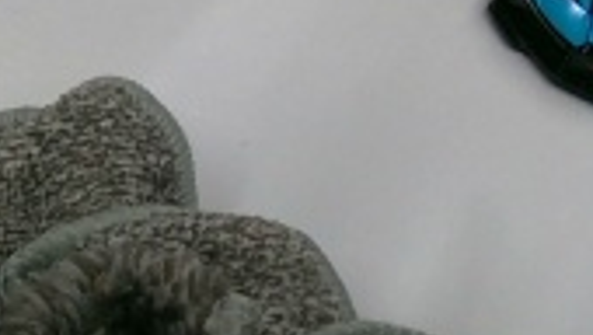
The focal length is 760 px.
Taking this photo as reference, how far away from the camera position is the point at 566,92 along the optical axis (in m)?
0.215

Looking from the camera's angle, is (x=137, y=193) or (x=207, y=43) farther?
(x=207, y=43)

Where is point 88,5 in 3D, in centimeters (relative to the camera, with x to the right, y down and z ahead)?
(-6.3, -4.9, 22.7)

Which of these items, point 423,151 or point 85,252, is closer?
point 85,252

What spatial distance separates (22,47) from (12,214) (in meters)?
0.077

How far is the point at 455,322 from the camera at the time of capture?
17.8 cm

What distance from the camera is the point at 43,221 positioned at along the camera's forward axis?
15.9cm

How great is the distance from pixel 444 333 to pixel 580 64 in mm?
82

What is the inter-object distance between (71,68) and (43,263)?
10.7cm

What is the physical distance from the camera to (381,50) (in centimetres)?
22.1

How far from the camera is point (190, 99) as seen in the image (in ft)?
0.686

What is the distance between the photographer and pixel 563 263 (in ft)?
0.613

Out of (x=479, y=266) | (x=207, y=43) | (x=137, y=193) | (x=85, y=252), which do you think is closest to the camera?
(x=85, y=252)

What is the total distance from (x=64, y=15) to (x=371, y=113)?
0.096 meters

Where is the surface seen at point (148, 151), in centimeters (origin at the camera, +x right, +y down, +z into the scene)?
(-3.3, -0.3, 16.7)

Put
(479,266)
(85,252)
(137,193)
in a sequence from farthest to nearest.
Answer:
(479,266), (137,193), (85,252)

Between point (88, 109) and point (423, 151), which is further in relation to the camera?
point (423, 151)

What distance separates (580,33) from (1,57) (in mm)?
160

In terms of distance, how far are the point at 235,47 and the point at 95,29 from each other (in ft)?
0.138

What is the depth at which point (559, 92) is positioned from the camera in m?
0.215

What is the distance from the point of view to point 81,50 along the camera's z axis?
0.217 meters

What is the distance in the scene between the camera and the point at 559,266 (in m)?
0.187

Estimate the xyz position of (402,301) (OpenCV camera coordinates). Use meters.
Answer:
(0.025, 0.032, 0.180)
